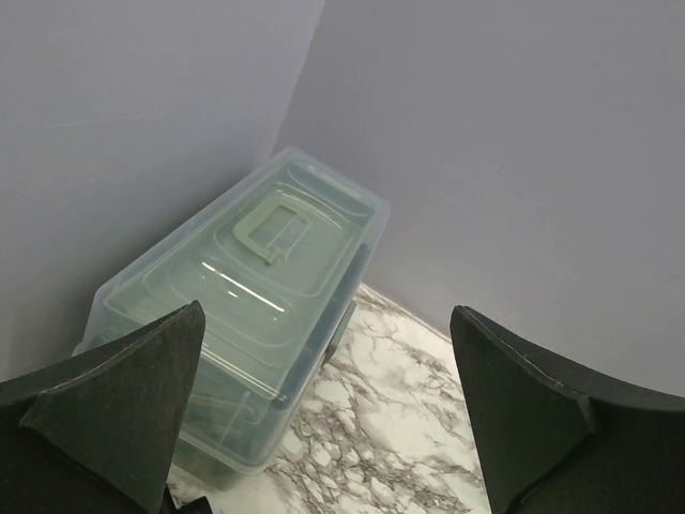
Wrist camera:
When you look at this picture and think about how far things are from the camera, which would you say is nearer, pixel column 486, row 95 or pixel column 102, row 342?
Answer: Pixel column 102, row 342.
When you look at this picture and think about how far things are from the camera, which would you say is nearer, pixel column 459, row 136 or pixel column 269, row 424?
Answer: Pixel column 269, row 424.
When you look at this picture and think about how far things are from the camera, which would you say is nearer, pixel column 256, row 304 or pixel column 422, row 73?
Answer: Pixel column 256, row 304.
I want to know how far pixel column 8, row 148 is from the camera. Measure in millimetres.
Answer: 290 millimeters.
